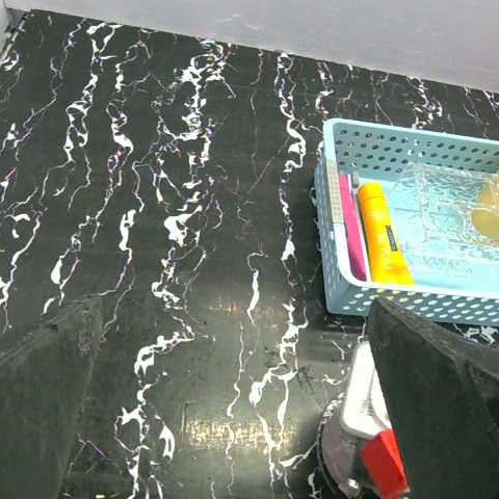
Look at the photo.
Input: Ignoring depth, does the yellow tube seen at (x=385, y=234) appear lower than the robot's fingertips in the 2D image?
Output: no
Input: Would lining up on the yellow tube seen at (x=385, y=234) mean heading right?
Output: yes
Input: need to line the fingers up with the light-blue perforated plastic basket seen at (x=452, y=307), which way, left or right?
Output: right
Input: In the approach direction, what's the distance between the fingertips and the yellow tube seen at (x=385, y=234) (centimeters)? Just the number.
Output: 25.1
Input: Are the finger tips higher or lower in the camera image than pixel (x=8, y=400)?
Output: higher
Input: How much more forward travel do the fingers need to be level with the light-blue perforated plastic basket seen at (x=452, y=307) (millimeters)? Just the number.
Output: 156
